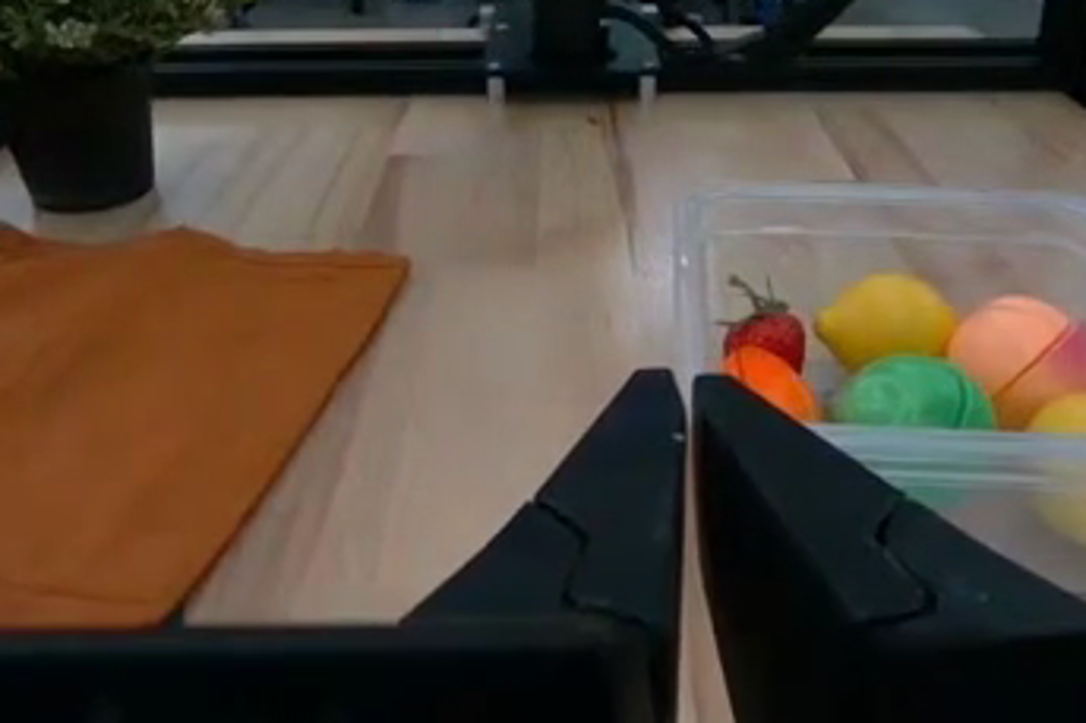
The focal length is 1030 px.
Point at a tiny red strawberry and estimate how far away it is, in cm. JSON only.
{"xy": [771, 333], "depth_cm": 36.7}
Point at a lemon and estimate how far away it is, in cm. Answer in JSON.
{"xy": [891, 317], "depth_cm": 37.7}
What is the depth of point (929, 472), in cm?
25.7
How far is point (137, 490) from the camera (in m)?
0.341
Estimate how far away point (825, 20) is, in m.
0.737
